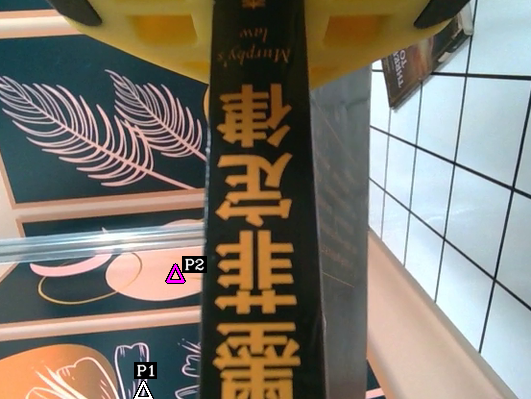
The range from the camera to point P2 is 28.0 inches.
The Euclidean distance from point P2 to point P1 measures 10.8 inches.
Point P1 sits 18.0 inches from the camera.
